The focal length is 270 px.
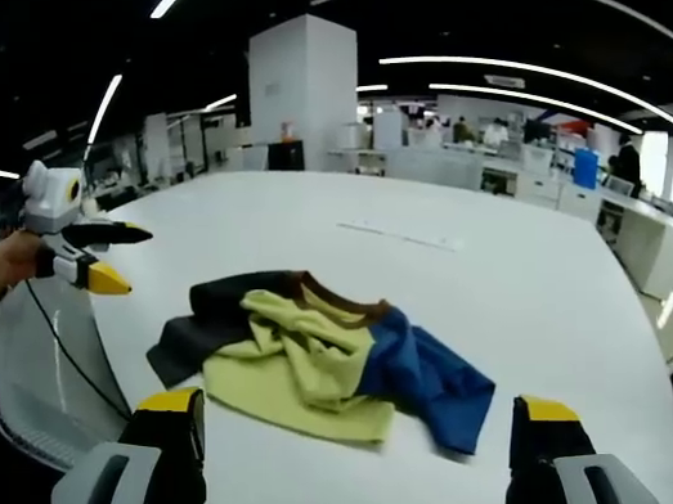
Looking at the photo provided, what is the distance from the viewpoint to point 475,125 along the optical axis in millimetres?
5161

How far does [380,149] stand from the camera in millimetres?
2621

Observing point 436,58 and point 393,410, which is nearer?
point 393,410

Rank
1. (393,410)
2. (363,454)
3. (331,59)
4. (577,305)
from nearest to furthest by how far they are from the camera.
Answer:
(363,454) → (393,410) → (577,305) → (331,59)

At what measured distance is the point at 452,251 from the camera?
510 mm

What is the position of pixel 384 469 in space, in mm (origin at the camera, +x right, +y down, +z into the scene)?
(36, 173, 164)

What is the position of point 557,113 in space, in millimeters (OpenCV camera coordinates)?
(4694, -3140, 3880)

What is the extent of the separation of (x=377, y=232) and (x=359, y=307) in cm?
29.6

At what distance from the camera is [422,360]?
0.25 metres

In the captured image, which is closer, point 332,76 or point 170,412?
point 170,412

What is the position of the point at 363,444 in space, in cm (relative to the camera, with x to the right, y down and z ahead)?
(2.1, 16.2, 18.8)

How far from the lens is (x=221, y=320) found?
12.92 inches

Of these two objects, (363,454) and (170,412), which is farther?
(363,454)

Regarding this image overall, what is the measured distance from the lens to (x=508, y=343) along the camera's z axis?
10.78 inches

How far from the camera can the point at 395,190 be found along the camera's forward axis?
97.8cm

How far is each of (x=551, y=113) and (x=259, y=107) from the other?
5.80 meters

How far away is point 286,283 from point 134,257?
0.52 meters

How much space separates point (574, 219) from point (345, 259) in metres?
0.88

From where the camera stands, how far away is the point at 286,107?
9.803ft

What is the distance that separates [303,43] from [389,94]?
3761 millimetres

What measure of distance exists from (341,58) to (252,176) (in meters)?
2.76

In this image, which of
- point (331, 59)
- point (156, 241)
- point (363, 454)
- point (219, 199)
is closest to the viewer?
point (363, 454)

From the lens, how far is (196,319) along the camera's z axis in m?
0.33
